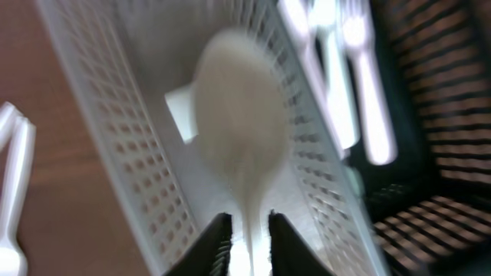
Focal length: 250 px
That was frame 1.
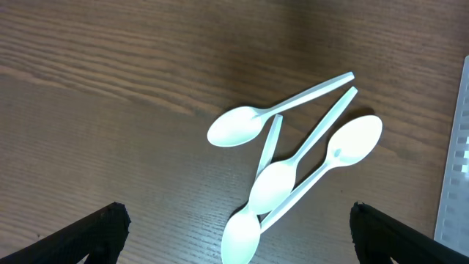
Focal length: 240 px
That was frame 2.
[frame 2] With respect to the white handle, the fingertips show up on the left side of the frame.
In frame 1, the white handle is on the right.
